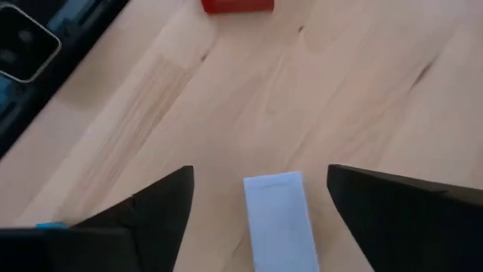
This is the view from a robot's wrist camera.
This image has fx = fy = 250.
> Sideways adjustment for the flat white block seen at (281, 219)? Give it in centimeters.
1.2 centimeters to the right, approximately.
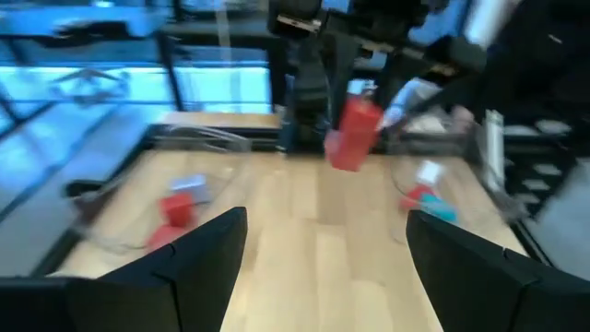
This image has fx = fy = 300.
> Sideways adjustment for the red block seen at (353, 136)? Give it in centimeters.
3.7 centimeters to the right, approximately.
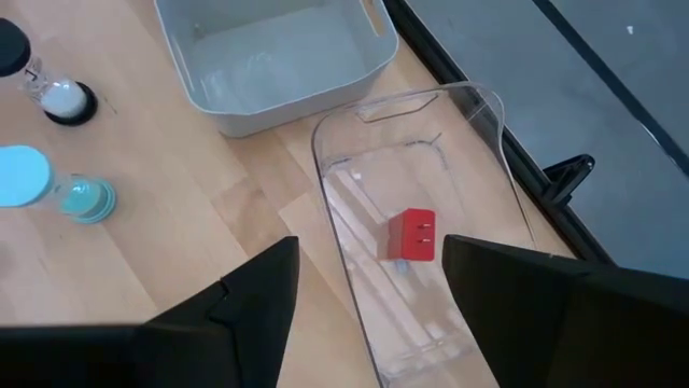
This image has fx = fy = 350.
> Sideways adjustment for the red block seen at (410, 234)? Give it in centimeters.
4.9 centimeters to the right, approximately.
